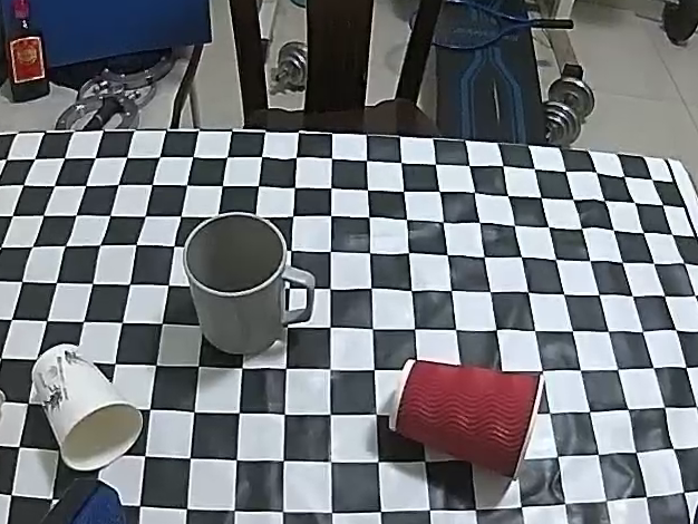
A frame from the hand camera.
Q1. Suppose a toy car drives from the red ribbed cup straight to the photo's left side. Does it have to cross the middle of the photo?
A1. yes

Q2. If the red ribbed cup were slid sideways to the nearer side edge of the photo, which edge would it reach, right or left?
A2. right

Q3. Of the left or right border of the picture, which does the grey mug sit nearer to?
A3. left

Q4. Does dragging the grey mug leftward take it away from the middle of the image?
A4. yes

